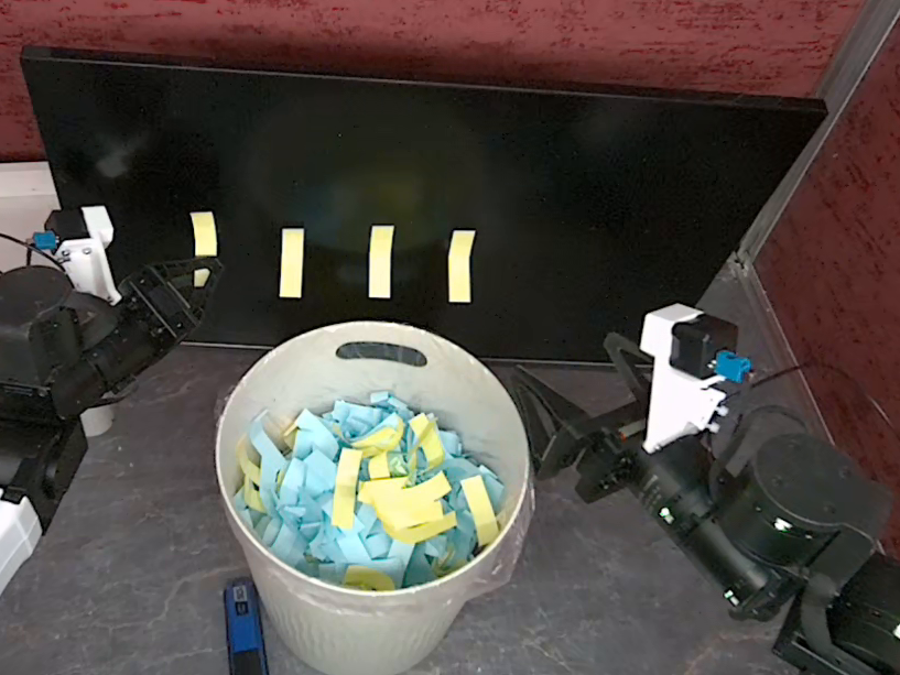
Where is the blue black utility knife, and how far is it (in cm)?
(245, 628), 83.0 cm
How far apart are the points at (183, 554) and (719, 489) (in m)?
0.61
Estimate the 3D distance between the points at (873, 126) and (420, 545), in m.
0.80
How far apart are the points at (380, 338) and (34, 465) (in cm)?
34.3
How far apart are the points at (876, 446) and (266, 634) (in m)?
0.78
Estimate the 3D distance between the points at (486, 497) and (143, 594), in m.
0.41
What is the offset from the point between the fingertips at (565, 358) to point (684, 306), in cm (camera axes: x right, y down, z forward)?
4.9, -3.9, -9.5
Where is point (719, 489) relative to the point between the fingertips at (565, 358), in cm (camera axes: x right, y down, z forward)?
6.7, 7.7, -10.4
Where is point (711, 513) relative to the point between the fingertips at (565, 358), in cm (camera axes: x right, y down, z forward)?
5.9, 9.1, -10.9
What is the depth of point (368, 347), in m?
0.77
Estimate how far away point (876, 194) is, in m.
1.00
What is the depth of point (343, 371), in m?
0.79
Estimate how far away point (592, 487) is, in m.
0.54
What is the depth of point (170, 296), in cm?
65.0
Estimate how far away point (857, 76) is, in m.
1.02
